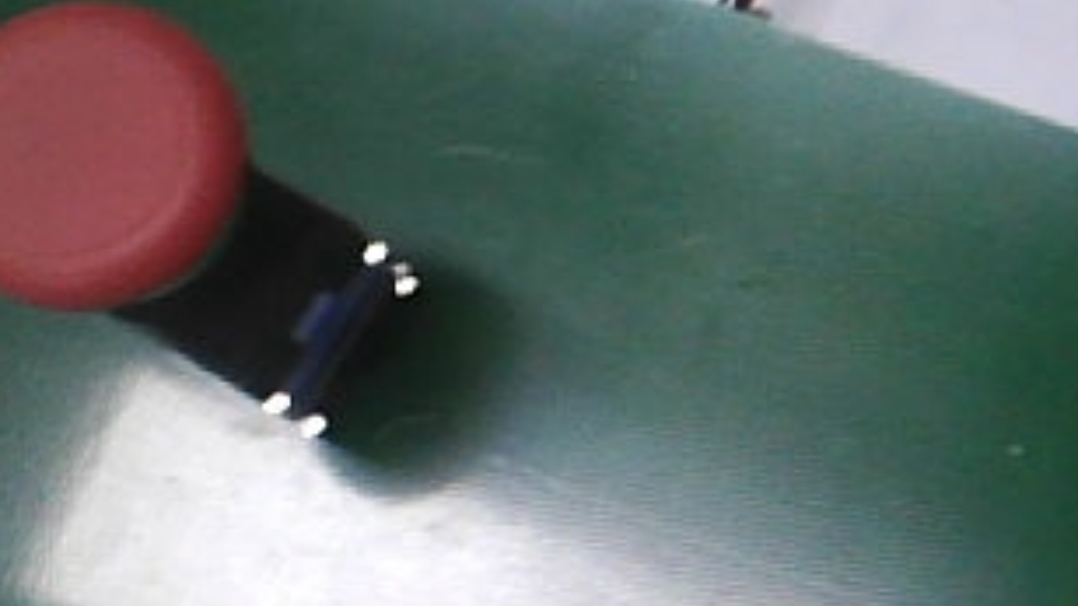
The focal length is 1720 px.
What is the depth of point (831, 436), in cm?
26.4
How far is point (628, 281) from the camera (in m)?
0.269
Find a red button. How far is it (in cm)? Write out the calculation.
Pixel: (82, 155)
Opposite edges: (82, 1), (82, 306)
Apparent span = 306 - 1 = 305 px
Actual span: about 3.4 cm
Depth = focal length * actual span / apparent span = 1720 * 3.4 / 305 = 19.2 cm
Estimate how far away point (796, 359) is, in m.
0.267
